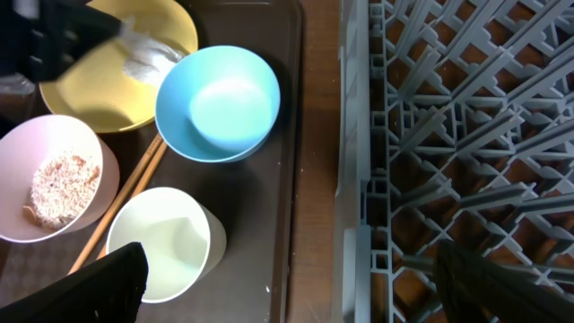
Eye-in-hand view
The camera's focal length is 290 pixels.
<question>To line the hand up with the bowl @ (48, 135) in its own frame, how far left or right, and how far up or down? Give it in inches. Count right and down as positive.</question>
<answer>-9.2, 1.0</answer>
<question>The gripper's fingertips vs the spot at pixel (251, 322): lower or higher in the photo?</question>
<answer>higher</answer>
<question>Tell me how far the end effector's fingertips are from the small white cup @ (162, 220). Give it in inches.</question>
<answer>7.5</answer>
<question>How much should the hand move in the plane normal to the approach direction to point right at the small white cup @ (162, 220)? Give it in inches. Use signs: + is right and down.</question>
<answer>-4.2, 3.2</answer>
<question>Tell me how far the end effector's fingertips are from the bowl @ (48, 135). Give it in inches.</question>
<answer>12.1</answer>
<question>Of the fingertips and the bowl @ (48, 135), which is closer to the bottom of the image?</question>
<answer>the fingertips</answer>
